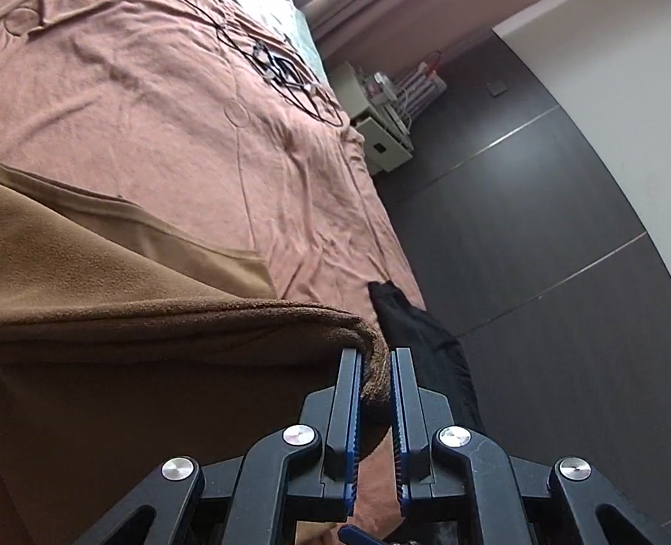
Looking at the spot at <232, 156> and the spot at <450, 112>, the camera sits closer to the spot at <232, 156>.
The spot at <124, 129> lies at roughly 387 millimeters from the camera.
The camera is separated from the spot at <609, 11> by 1351 millimeters.
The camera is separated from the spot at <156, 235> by 347 millimeters.
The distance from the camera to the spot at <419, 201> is 1811 millimeters.
